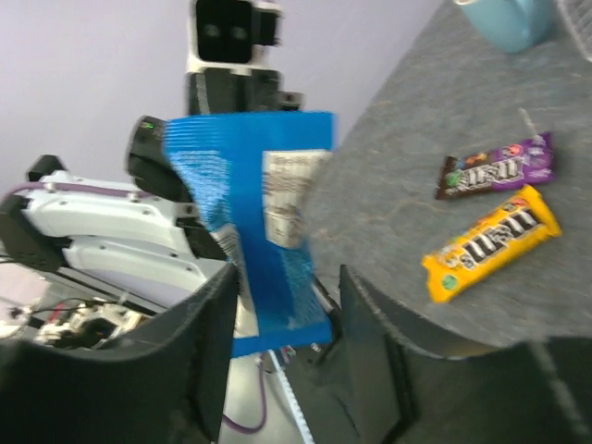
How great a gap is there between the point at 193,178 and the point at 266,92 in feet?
0.375

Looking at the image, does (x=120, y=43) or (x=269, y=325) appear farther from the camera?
(x=120, y=43)

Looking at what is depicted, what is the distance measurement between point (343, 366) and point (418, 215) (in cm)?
21.3

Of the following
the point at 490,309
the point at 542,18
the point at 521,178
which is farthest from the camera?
the point at 542,18

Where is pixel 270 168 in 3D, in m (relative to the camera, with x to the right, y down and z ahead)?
(-0.008, -0.019, 0.128)

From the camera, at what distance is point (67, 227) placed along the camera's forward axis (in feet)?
1.300

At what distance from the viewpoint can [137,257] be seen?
44.8 centimetres

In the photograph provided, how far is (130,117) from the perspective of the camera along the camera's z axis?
65.6 cm

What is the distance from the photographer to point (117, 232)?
15.55 inches

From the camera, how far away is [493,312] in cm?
33.1

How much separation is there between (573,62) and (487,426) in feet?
1.642

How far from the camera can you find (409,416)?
63 millimetres

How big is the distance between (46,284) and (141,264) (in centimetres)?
39.8

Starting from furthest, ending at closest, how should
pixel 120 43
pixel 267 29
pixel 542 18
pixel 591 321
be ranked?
pixel 120 43
pixel 542 18
pixel 591 321
pixel 267 29

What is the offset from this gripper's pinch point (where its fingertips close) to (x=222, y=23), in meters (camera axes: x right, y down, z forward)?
(-0.045, -0.151, 0.086)

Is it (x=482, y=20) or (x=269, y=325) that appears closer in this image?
(x=269, y=325)

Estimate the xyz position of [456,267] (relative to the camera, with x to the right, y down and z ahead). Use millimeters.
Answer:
(163, 45, 361)

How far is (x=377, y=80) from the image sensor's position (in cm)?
75.3

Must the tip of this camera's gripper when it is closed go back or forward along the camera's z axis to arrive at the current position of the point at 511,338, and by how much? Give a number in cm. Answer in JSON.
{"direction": "forward", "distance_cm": 15.9}

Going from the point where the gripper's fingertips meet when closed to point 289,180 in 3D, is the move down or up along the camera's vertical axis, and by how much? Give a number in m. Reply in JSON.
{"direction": "up", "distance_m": 0.036}

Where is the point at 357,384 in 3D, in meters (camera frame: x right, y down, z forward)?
(0.019, 0.049, 0.109)

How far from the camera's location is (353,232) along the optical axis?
0.556m

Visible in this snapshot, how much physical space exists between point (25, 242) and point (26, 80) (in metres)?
0.346

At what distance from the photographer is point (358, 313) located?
0.351ft

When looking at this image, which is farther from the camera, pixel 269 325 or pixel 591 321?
pixel 591 321

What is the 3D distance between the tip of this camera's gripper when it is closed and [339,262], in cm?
40.8
